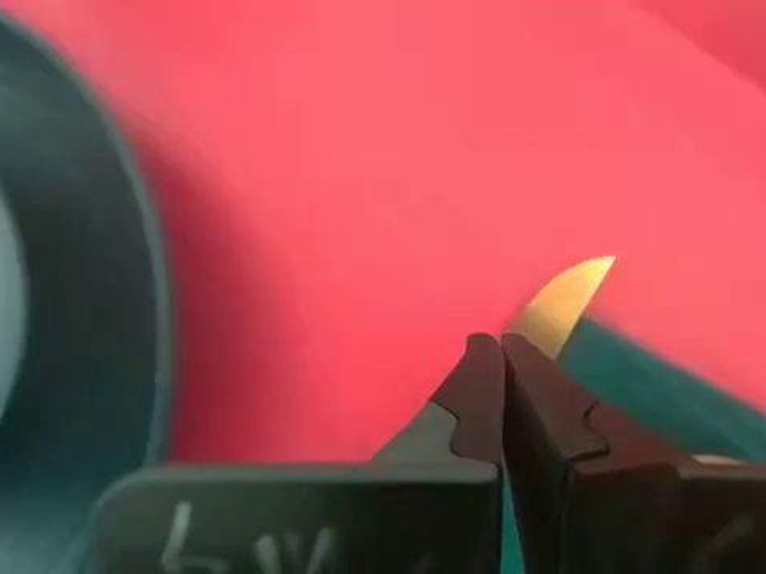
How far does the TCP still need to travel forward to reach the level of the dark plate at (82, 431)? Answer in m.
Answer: 0.015m
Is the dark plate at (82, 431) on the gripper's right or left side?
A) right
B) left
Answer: B
